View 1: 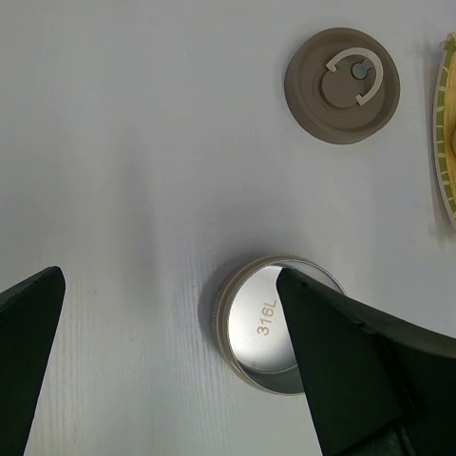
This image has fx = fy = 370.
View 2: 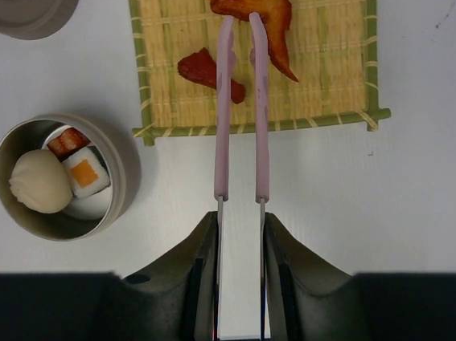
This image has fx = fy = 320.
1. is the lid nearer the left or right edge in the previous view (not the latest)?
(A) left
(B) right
B
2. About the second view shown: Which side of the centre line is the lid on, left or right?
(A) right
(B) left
B
